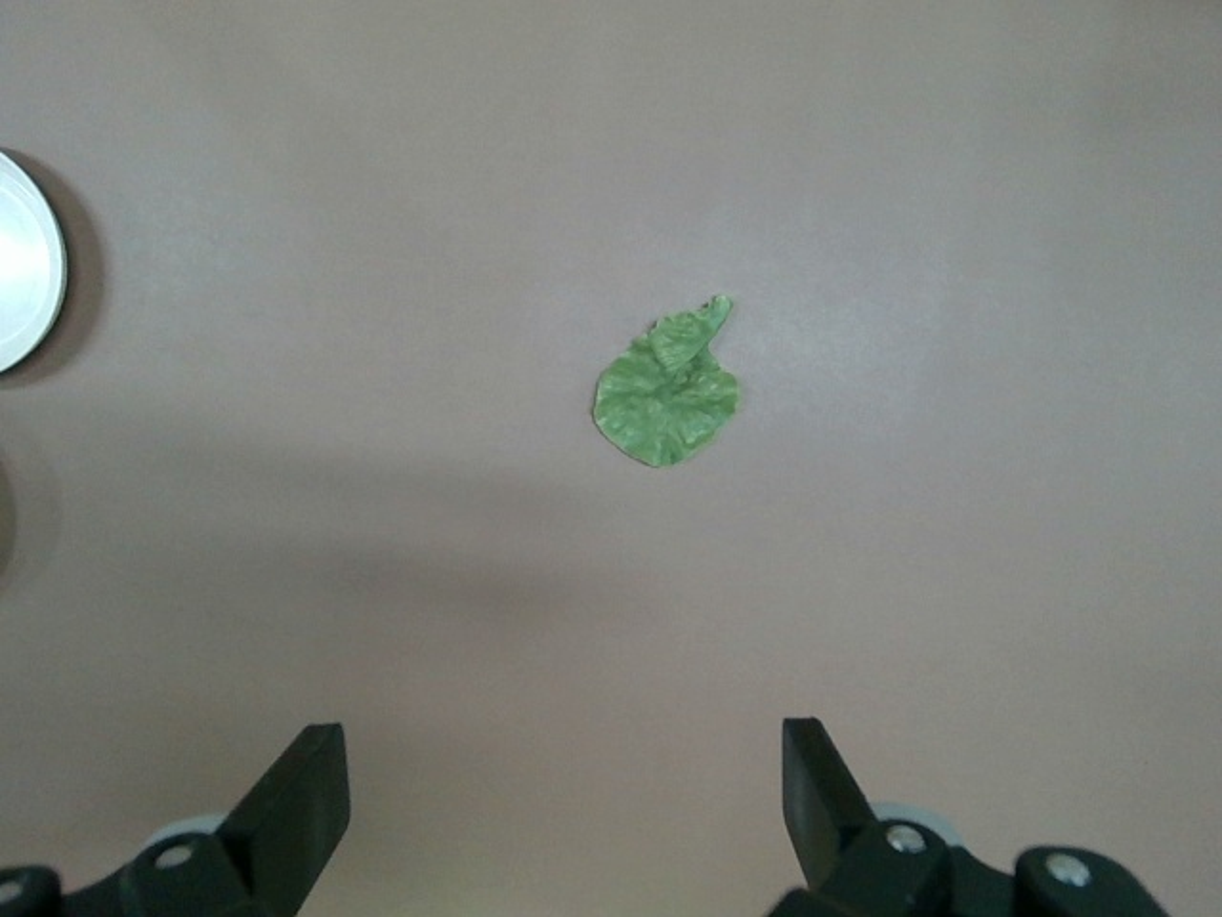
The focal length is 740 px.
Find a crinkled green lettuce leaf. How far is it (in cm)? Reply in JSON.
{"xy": [663, 400], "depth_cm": 60.3}
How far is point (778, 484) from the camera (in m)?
0.607
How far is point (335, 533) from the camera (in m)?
0.619
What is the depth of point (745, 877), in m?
0.638
